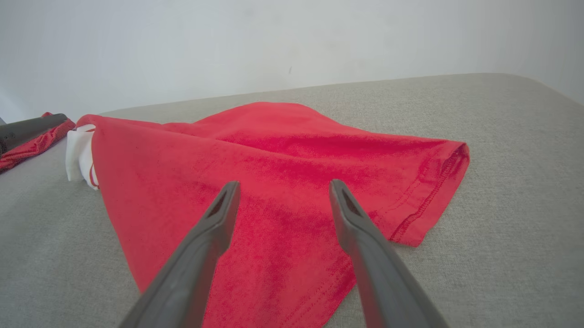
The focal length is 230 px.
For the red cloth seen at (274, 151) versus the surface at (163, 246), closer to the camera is the surface at (163, 246).
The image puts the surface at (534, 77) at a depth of 20.1 inches.
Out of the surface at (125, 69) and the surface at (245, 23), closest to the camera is the surface at (245, 23).
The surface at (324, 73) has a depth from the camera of 23.3 inches.
